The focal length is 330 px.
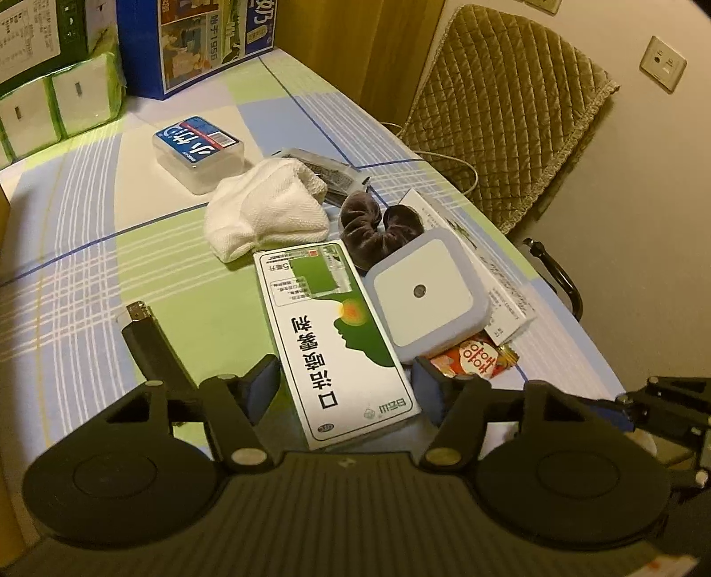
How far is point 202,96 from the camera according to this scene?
0.359m

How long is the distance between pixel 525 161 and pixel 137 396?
72.7 centimetres

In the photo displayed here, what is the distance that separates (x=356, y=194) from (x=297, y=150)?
0.086 meters

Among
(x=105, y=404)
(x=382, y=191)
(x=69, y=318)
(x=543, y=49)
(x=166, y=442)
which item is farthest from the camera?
(x=543, y=49)

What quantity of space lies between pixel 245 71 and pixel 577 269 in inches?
31.42

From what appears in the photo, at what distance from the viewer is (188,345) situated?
0.177 meters

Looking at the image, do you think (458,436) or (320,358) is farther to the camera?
(320,358)

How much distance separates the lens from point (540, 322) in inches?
9.11

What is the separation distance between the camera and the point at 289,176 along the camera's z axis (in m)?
0.192

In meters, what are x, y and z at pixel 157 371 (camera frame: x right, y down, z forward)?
(-0.104, 0.049, 0.155)

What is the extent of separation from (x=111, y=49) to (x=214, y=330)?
39.2 cm

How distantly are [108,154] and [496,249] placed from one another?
1.317 ft

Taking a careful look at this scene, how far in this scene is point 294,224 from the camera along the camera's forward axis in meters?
0.190

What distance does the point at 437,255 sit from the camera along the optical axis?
7.06 inches

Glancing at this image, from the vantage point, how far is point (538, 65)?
1.585 feet

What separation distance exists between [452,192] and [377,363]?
0.728ft

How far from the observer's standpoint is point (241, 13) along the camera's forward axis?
0.372m

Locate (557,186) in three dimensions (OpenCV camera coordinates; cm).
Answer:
(47.6, -21.6, 62.1)

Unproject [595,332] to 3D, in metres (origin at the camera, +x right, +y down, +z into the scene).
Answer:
(0.616, 0.126, 0.646)

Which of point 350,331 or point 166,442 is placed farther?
point 350,331

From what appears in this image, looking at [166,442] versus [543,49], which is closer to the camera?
[166,442]

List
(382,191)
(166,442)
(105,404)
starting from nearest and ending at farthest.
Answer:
1. (166,442)
2. (105,404)
3. (382,191)

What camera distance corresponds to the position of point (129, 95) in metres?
0.349
